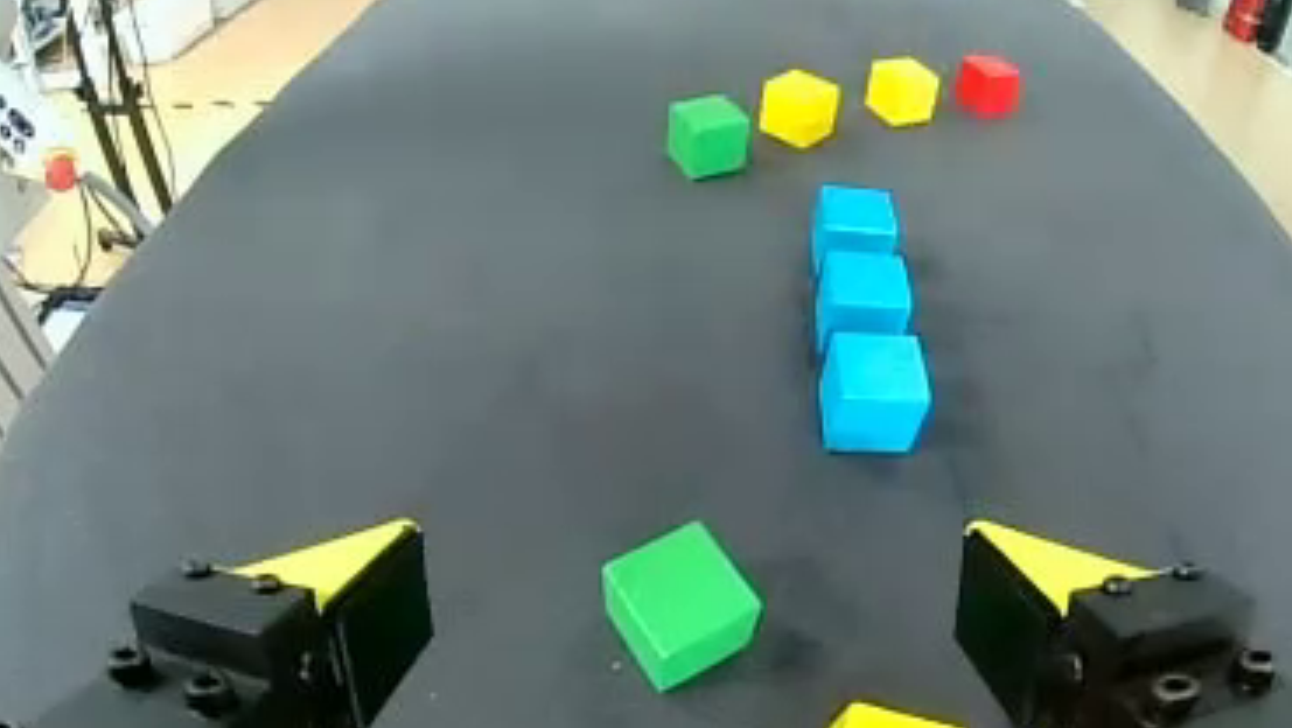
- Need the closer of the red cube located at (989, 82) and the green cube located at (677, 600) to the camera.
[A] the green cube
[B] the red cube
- A
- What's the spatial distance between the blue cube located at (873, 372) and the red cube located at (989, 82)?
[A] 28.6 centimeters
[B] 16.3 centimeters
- A
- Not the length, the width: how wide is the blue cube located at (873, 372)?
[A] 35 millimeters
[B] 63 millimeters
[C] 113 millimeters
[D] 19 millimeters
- A
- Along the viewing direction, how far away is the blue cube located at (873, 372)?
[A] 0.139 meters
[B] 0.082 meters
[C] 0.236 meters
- C
